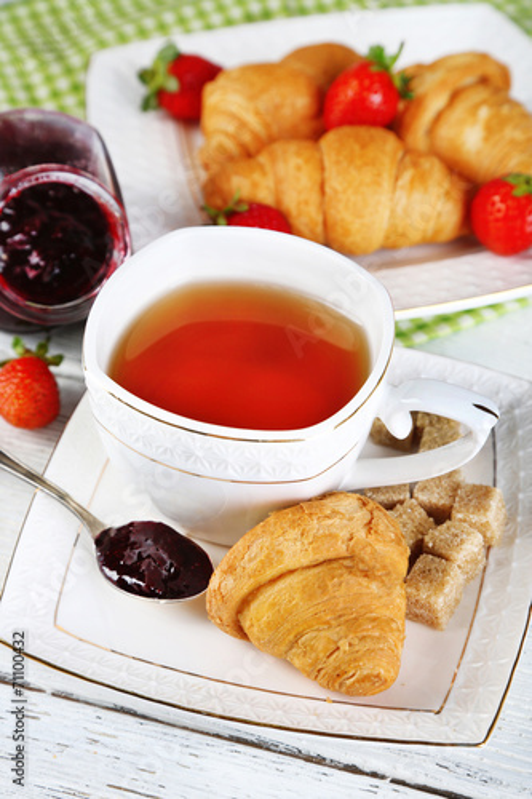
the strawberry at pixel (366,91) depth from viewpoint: 19.6 inches
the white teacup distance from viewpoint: 13.1 inches
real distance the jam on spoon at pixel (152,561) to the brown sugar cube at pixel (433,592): 3.0 inches
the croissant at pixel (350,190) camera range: 18.8 inches
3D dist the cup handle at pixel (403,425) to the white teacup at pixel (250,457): 1.8 inches
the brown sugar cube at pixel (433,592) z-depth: 14.0 inches
